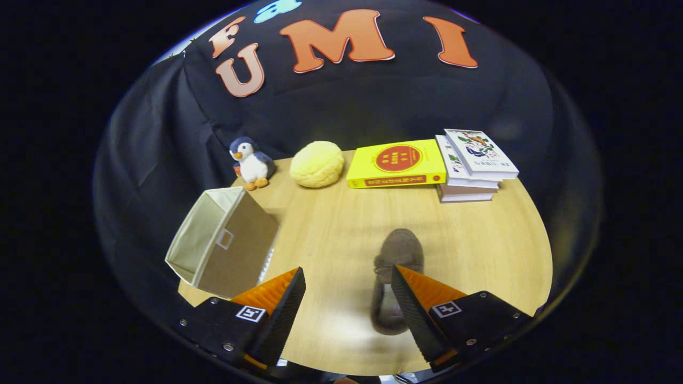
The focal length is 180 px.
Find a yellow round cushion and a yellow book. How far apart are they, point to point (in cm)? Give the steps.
Yellow round cushion: at (317, 164), depth: about 45.7 cm
Yellow book: at (397, 162), depth: about 43.6 cm
Difference in the image plane: about 21.1 cm
Depth difference = 45.7 - 43.6 = 2.1 cm
Straight-line distance = sqrt(difference in the image plane^2 + depth difference^2) = sqrt(21.1^2 + 2.1^2) = 21.2 cm
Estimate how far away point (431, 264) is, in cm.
28.2
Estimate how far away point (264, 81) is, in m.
0.51
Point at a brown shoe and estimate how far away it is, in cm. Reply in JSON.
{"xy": [400, 246], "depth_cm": 25.5}
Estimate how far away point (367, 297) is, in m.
0.28
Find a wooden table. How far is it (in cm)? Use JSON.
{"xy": [331, 224], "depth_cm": 41.8}
